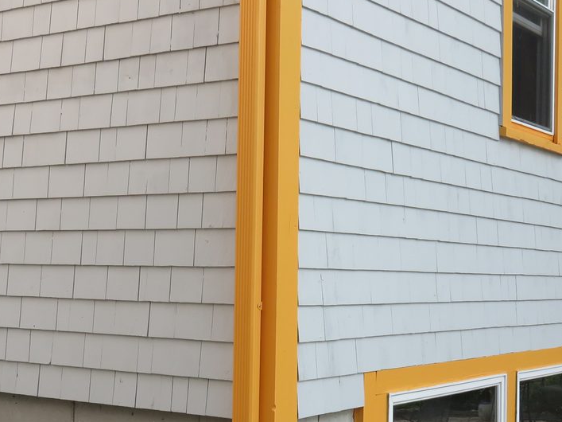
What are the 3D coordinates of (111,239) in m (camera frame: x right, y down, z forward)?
(-0.77, 0.13, 4.15)

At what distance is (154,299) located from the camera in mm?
3953

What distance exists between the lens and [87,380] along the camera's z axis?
4168 mm

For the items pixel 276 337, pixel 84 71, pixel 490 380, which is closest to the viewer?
pixel 276 337

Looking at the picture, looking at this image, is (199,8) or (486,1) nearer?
(199,8)

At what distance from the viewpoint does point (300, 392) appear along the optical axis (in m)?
3.76

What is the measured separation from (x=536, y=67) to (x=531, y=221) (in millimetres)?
1017

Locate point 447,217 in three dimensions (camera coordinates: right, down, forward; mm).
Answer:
(894, 39, 4984)

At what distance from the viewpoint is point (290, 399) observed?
145 inches

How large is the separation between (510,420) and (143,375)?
2.63 meters

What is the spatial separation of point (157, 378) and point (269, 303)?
0.67 meters

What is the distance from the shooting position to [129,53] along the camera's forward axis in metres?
4.15

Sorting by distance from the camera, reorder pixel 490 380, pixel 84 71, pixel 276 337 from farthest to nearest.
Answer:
pixel 490 380 > pixel 84 71 > pixel 276 337

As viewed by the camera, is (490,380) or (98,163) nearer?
(98,163)

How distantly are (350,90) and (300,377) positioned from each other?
4.36ft

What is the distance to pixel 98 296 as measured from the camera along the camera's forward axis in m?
4.17

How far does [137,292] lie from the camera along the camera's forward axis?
4.02m

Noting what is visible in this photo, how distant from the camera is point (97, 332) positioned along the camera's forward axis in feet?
13.6

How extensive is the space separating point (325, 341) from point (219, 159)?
0.91m

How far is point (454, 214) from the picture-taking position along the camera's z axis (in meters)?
5.05

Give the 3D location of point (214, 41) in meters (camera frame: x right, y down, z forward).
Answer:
(-0.28, -0.71, 3.87)

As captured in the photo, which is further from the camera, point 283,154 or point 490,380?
point 490,380

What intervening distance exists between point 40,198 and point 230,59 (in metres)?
1.28
